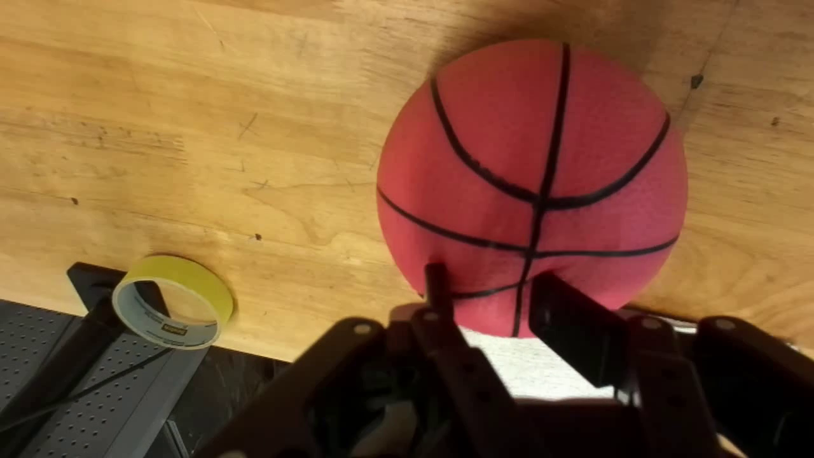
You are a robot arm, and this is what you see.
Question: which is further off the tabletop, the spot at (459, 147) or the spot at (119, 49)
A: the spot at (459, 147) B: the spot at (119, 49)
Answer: A

